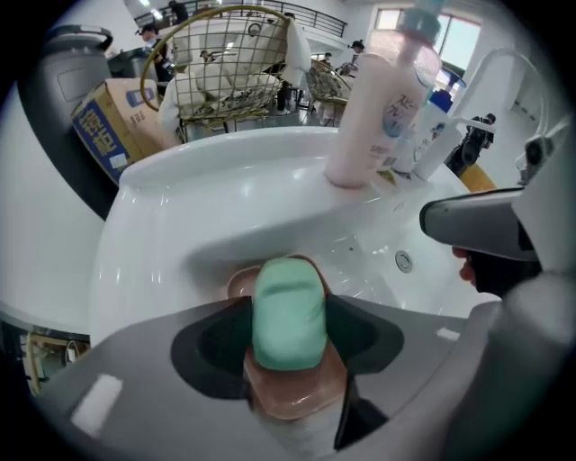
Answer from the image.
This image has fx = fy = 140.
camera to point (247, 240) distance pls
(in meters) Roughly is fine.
0.10 m
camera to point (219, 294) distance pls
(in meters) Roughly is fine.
0.10 m
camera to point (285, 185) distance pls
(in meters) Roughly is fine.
0.12 m
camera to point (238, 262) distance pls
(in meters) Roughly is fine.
0.11 m
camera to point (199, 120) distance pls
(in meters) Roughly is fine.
0.31 m
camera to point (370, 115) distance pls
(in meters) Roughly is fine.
0.07 m
